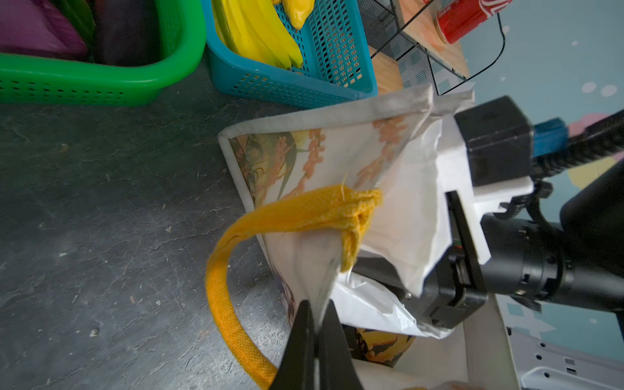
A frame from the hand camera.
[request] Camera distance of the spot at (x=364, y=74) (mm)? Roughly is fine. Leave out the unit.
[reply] 361
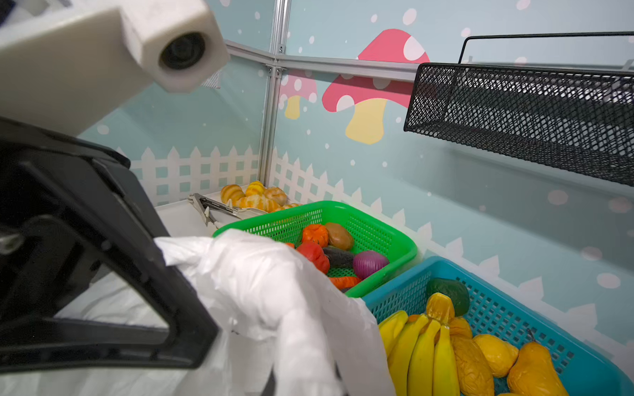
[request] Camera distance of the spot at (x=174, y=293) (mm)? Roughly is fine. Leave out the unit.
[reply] 82
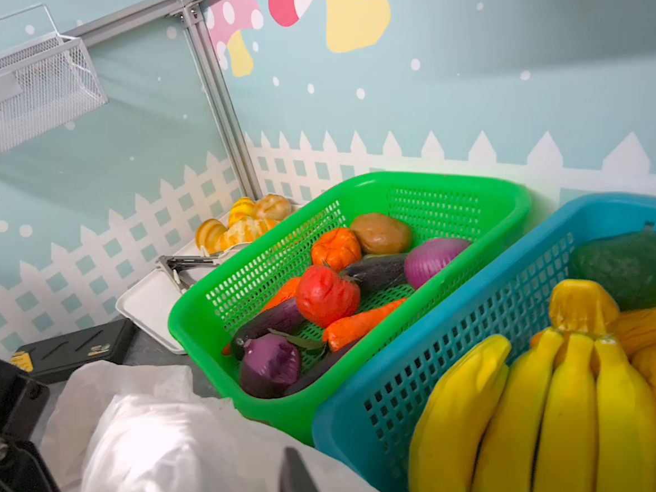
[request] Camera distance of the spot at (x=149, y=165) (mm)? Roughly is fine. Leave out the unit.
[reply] 701
